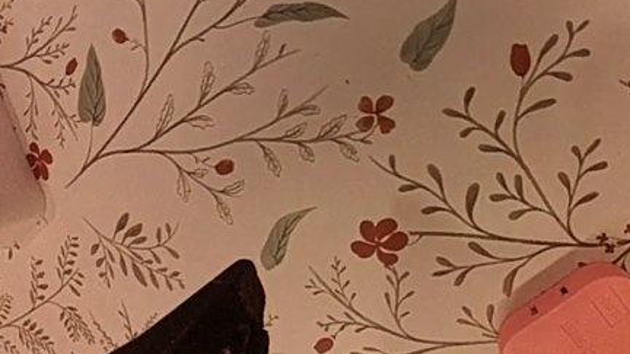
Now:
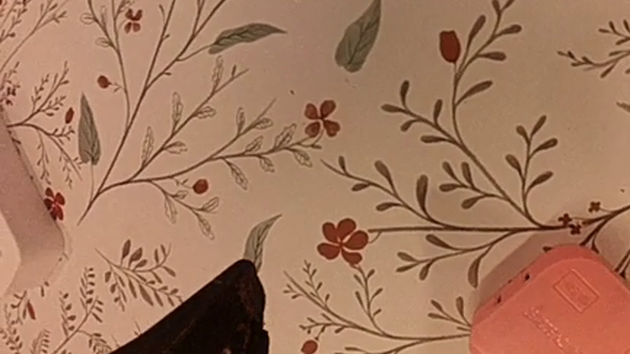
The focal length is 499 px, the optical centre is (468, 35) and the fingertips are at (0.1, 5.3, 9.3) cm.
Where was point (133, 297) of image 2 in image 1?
[123, 275]
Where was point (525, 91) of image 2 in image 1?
[585, 113]
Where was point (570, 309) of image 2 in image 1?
[603, 324]
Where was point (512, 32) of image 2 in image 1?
[581, 55]
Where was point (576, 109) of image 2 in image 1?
[628, 137]
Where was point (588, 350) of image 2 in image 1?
out of view
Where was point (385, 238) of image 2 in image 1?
[426, 241]
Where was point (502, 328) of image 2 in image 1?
[536, 338]
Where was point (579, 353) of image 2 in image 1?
out of view
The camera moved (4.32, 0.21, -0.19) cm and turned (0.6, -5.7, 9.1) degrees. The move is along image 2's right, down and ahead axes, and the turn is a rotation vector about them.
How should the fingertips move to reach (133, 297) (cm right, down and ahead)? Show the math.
Same point in image 1: (123, 275)
Lens distortion: too large to triangulate
Depth by eye ≈ 17.1 cm
Right of the camera ≈ -15.4 cm
Down from the camera ≈ 12.1 cm
Offset = (right, down, depth) − fingertips = (-15.4, 12.1, 17.1) − (0.1, 5.3, 9.3) = (-15.5, 6.8, 7.8) cm
Between the fingers? no
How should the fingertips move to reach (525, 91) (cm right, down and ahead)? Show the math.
Same point in image 1: (585, 113)
Lens distortion: small
Corrected for the turn = (585, 113) rotated by (-0.6, 5.7, -9.1) degrees = (651, 97)
Parallax in x = 651 − 525 = 126 px
Pixels from centre = 651 − 468 = 183 px
Depth = (focal length × move right − pixels from centre × move ahead) ÷ parallax = (499 × 4.32 − 183 × (-0.19)) ÷ 126 = (2155.68 − (-34.77)) ÷ 126 = 2190.45 ÷ 126 = 17.4 cm
Right of the camera = (x − centre x) × depth ÷ focal length = (525 − 468) × 17.4 ÷ 499 = 2.0 cm
Down from the camera = (y − centre y) × depth ÷ focal length = (91 − 35) × 17.4 ÷ 499 = 2.0 cm
Offset = (right, down, depth) − fingertips = (2.0, 2.0, 17.4) − (0.1, 5.3, 9.3) = (1.9, -3.3, 8.1) cm
Between the fingers? no
